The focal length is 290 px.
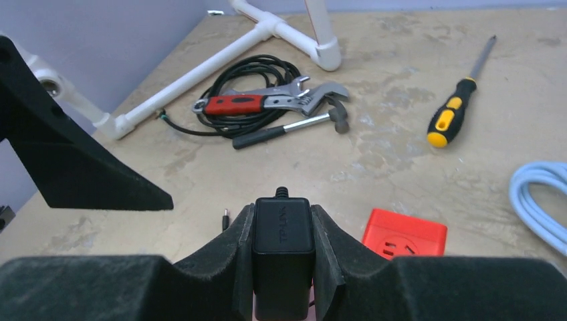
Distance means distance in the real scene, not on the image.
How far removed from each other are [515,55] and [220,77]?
1.408ft

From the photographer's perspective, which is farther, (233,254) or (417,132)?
(417,132)

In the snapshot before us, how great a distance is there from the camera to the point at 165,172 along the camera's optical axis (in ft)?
1.47

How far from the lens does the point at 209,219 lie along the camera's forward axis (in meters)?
0.37

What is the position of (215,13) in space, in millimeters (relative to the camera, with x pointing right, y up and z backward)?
(-188, 387, -739)

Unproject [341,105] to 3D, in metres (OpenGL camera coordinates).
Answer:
(0.069, 0.078, -0.384)

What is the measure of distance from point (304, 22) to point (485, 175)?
43.4 cm

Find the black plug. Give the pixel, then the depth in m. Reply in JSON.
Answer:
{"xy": [283, 257], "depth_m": 0.115}

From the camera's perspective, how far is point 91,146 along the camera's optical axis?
164mm

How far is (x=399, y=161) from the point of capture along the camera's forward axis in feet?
1.07

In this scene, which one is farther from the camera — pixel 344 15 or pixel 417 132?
pixel 344 15

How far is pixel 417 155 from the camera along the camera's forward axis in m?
0.32

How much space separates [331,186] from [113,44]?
0.58 metres

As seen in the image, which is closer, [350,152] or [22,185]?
[350,152]

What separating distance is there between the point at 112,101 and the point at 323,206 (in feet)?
1.85

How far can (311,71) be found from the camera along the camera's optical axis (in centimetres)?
46.6

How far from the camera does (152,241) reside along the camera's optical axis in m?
0.38

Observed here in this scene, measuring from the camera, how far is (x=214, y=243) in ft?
0.31
